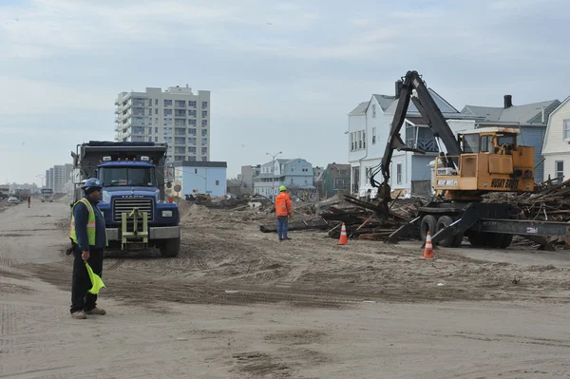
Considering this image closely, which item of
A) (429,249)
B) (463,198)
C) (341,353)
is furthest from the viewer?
(463,198)

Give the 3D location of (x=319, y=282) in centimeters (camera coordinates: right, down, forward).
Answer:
(69, 184, 1370)

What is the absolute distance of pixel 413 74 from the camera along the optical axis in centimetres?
2338

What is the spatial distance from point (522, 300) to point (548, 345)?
3586mm

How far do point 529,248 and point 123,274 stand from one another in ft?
44.5

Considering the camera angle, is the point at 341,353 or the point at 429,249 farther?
the point at 429,249

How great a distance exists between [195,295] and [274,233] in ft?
56.4

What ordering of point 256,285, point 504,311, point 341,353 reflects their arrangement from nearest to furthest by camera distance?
point 341,353 → point 504,311 → point 256,285

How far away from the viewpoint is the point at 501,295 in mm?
11695

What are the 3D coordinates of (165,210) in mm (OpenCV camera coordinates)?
(-3103, 544, 18047)

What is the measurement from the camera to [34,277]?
46.3ft

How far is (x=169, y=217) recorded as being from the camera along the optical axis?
18.1 metres

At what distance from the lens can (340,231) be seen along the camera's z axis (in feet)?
82.4

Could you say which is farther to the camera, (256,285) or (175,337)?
(256,285)

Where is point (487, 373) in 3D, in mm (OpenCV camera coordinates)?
(1896, 1722, 6480)

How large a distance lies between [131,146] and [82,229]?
11.2 m

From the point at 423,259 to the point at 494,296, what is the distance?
5.88 metres

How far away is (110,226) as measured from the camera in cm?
1747

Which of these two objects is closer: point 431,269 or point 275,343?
point 275,343

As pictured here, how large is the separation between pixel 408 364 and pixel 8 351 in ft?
13.7

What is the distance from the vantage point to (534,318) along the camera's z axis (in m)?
9.43

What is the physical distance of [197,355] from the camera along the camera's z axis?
7.18 metres

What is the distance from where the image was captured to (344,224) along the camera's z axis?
2345 centimetres
